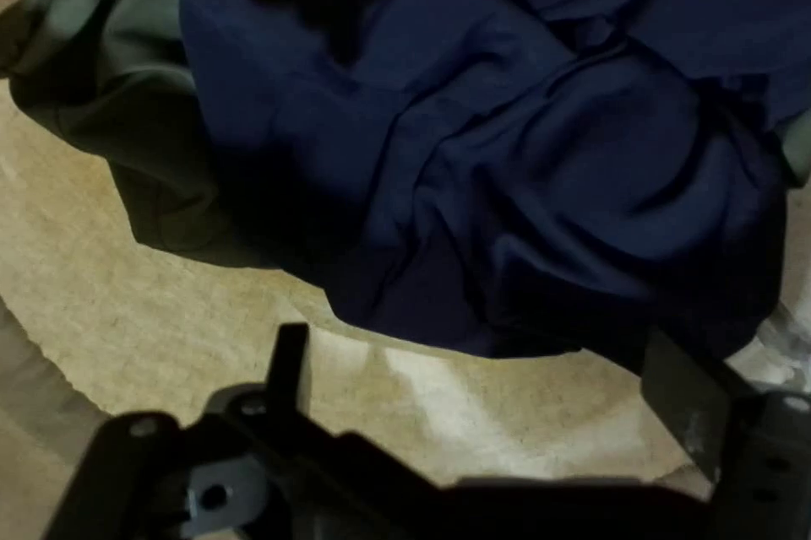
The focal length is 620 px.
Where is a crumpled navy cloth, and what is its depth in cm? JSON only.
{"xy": [580, 172], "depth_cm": 25.1}
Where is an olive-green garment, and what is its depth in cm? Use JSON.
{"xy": [150, 148], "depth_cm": 26.0}
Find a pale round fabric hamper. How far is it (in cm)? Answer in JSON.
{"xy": [140, 333], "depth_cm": 29.3}
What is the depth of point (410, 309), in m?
0.302
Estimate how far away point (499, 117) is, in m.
0.254
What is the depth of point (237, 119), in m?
0.256
